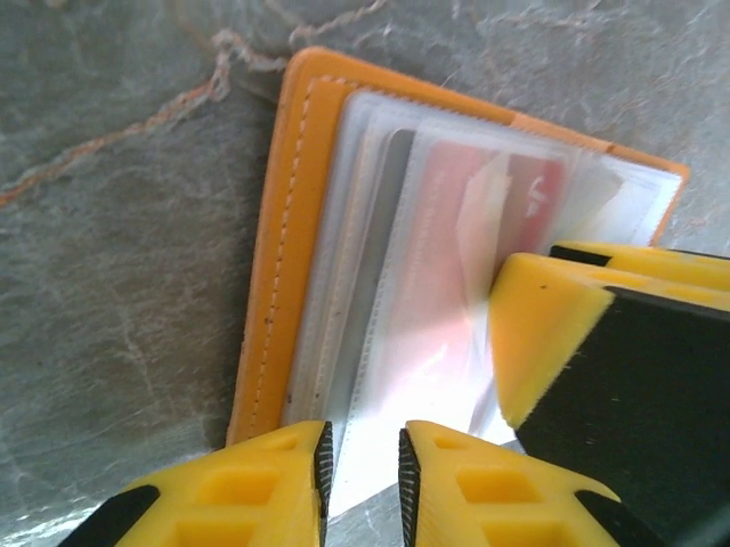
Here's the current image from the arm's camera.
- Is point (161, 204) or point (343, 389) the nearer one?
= point (161, 204)
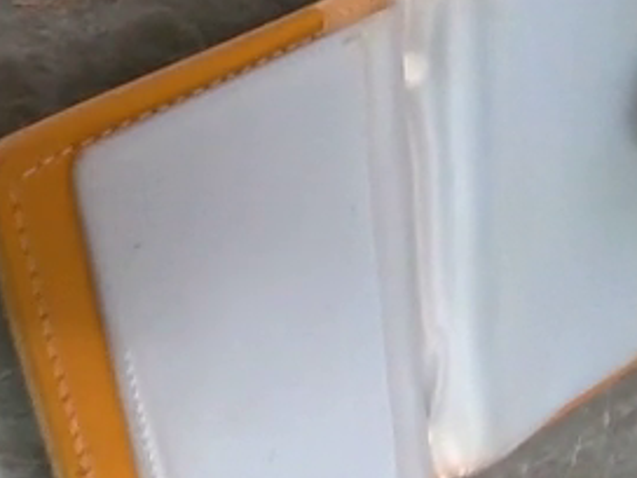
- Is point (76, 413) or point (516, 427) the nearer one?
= point (76, 413)
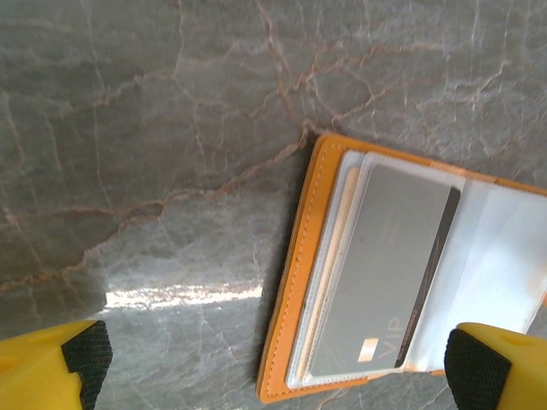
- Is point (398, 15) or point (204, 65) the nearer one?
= point (204, 65)
